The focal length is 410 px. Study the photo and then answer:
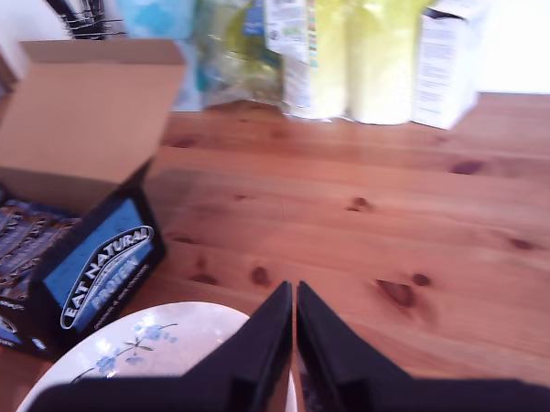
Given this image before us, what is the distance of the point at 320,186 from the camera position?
509 millimetres

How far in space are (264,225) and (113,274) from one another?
16.6 centimetres

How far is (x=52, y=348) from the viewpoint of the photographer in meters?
0.334

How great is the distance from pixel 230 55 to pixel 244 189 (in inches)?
10.71

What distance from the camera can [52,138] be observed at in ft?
1.499

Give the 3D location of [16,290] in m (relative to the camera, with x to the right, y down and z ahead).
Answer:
(-0.230, 0.075, 0.377)

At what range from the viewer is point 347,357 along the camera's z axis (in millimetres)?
84

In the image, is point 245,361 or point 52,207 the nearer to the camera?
point 245,361

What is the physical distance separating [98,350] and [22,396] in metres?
0.078

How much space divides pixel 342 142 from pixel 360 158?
0.054m

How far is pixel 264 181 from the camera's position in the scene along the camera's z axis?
53.9cm

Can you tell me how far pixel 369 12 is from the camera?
51.6 centimetres

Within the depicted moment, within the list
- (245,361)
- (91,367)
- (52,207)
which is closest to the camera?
(245,361)

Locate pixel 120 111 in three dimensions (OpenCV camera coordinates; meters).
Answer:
(-0.160, -0.098, 0.436)

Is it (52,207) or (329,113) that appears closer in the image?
(52,207)

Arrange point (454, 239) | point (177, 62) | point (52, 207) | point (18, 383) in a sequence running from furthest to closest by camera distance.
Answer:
point (52, 207) → point (177, 62) → point (454, 239) → point (18, 383)

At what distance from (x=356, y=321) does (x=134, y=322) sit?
0.181m

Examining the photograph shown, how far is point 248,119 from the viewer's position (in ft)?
2.288

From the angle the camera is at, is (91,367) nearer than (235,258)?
Yes

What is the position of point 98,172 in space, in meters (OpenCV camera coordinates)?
(-0.175, -0.033, 0.417)

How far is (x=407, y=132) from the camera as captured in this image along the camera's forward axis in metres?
0.585

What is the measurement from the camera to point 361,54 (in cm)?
55.8

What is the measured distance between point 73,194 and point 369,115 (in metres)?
0.407
